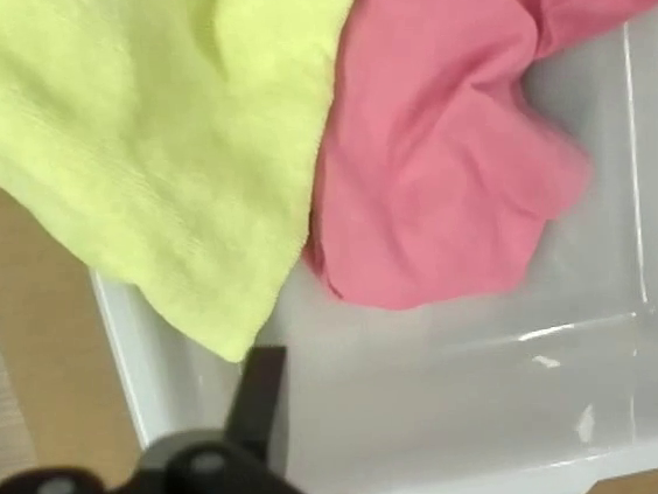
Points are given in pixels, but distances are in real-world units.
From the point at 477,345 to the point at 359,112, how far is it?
5.59 inches

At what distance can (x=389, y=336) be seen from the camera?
0.429 meters

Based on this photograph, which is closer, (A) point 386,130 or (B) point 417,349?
(A) point 386,130

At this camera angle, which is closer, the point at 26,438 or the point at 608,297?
the point at 608,297

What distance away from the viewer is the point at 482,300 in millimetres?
426

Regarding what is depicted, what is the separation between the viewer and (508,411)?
1.292 feet

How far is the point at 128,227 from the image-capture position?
0.932 ft

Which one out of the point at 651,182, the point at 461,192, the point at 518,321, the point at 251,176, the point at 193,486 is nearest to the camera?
the point at 193,486

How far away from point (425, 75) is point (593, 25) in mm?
76

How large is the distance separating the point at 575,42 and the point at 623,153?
5.8 cm

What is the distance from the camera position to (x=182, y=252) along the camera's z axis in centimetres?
29.9

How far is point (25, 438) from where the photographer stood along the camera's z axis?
72.6 centimetres

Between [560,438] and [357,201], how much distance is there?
134 mm

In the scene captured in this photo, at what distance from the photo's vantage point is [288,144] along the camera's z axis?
1.081ft

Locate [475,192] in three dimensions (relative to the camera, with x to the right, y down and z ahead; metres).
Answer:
(0.063, -0.023, 0.365)

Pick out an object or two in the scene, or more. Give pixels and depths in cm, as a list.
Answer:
- yellow cloth (120, 68): 28.2 cm

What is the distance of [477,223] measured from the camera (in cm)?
36.8

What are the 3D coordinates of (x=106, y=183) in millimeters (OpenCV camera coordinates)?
(-71, -20, 279)
